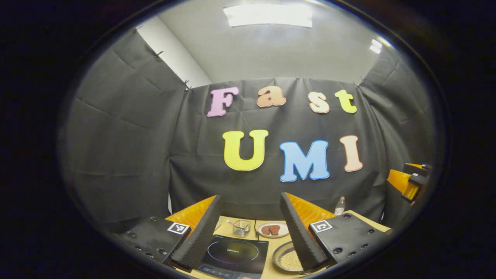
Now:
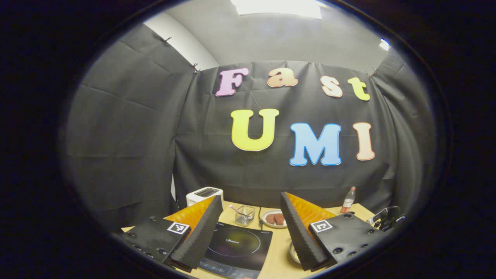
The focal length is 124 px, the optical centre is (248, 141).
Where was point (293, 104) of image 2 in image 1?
[282, 124]
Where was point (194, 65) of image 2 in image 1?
[185, 82]
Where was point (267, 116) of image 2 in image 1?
[258, 137]
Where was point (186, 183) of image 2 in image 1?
[183, 200]
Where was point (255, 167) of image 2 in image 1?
[247, 185]
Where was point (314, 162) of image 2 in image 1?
[303, 177]
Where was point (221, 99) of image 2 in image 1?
[213, 119]
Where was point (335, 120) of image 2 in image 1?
[322, 136]
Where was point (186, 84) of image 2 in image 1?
[178, 103]
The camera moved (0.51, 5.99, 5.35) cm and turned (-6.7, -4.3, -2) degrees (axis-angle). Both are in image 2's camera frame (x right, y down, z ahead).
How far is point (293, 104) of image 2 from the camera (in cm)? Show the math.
Same point in image 1: (282, 124)
Lens distortion: too large to triangulate
Depth ≈ 84.7 cm
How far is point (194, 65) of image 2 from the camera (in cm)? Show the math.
Same point in image 1: (185, 82)
Lens distortion: too large to triangulate
Depth ≈ 117.2 cm
